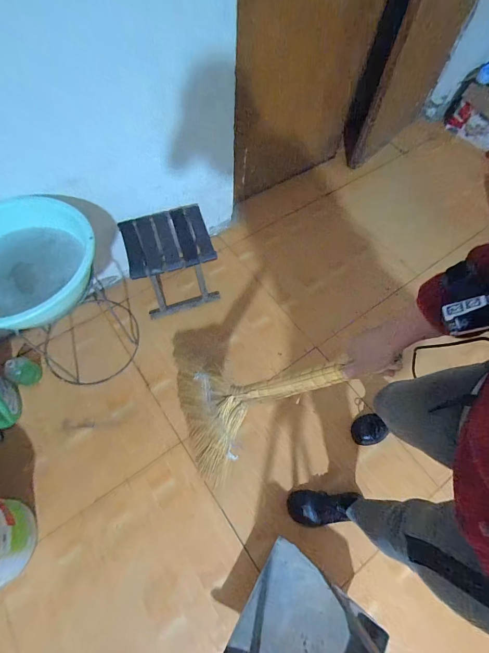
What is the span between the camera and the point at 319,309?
141.6 centimetres

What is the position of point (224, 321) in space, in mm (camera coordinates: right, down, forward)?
(-82, -21, 1362)

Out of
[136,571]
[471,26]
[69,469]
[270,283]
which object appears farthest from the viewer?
[471,26]

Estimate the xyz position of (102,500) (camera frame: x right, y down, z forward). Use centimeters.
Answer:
(-45.2, 55.2, 102.4)

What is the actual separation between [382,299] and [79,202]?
1273 millimetres

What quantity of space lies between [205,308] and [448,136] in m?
1.866

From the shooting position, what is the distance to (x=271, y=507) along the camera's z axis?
1017mm

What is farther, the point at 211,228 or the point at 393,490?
the point at 211,228

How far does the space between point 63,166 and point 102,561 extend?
3.999 feet

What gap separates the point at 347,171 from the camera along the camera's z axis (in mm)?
1827

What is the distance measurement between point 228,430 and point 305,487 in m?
0.409

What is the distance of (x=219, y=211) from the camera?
1.418m

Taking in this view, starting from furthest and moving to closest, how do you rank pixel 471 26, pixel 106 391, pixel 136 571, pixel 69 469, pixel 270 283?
pixel 471 26
pixel 270 283
pixel 106 391
pixel 69 469
pixel 136 571

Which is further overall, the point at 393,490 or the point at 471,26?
the point at 471,26

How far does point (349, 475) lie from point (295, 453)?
0.195m

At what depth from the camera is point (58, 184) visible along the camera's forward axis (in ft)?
3.582

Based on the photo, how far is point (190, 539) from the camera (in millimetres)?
986

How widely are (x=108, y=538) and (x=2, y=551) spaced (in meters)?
0.271

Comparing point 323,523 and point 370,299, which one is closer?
point 323,523

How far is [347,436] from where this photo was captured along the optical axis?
1154mm

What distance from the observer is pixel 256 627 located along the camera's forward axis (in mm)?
806

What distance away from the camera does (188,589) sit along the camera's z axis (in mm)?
931

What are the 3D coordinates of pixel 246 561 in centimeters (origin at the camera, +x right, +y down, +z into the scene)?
(0.7, 69.4, 95.3)
